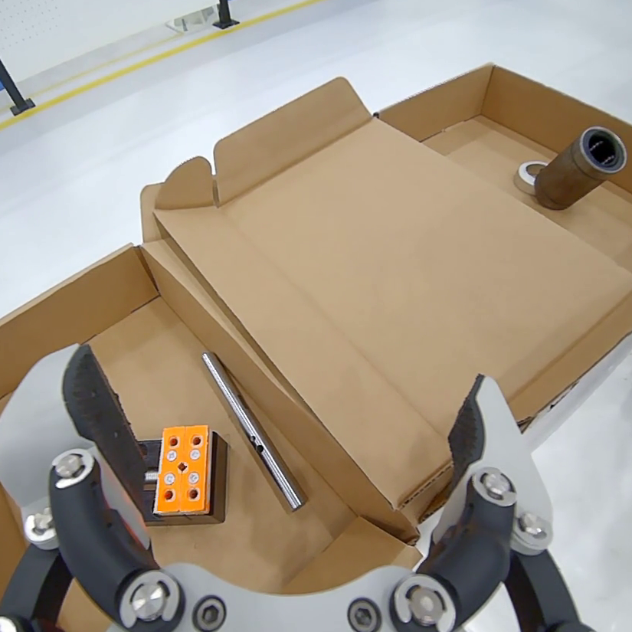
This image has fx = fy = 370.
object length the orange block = 5.6cm
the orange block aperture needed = 3.5cm
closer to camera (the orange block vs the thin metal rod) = The orange block
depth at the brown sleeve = 34.0cm
